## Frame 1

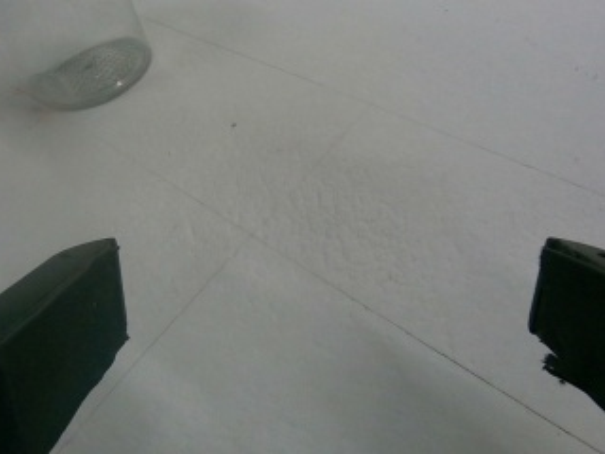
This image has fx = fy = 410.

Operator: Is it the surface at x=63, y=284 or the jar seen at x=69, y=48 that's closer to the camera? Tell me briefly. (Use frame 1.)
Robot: The surface at x=63, y=284, by the look of it.
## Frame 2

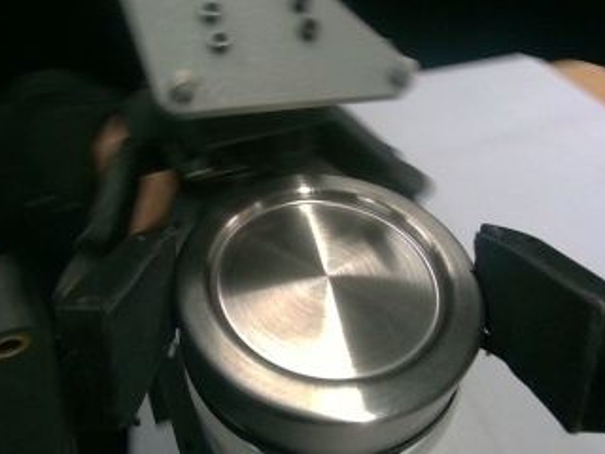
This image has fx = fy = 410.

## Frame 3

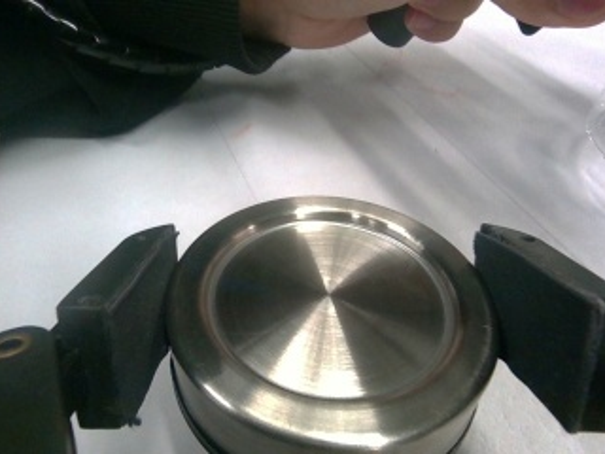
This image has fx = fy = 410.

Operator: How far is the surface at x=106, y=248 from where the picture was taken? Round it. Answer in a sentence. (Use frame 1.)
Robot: The surface at x=106, y=248 sits about 8 cm away.
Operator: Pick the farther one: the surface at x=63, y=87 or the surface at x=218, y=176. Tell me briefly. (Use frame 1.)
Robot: Probably the surface at x=63, y=87.
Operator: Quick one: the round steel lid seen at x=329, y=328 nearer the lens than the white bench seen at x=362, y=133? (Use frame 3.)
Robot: yes
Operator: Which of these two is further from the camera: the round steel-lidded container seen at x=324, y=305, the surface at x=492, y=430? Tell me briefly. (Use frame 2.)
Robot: The surface at x=492, y=430, I'd say.
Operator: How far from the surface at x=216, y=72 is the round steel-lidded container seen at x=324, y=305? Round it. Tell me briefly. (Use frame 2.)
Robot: 5 cm or so.
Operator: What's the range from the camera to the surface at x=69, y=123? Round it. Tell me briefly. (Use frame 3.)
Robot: Depth: 21 cm.
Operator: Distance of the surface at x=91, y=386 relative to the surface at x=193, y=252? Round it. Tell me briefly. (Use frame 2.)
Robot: ~3 cm
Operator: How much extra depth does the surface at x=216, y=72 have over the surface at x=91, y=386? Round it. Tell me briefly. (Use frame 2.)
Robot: Around 2 cm deeper.
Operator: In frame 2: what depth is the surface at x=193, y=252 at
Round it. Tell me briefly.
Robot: Looks like 9 cm.
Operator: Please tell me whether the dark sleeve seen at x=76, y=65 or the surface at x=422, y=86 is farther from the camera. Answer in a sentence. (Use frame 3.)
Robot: It's the surface at x=422, y=86.
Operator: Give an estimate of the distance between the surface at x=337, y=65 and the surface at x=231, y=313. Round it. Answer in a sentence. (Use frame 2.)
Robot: The distance is about 6 cm.
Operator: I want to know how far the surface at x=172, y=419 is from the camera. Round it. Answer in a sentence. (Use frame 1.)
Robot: I'd say 13 cm.
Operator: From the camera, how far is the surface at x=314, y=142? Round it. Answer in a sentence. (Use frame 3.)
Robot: I'd say 19 cm.
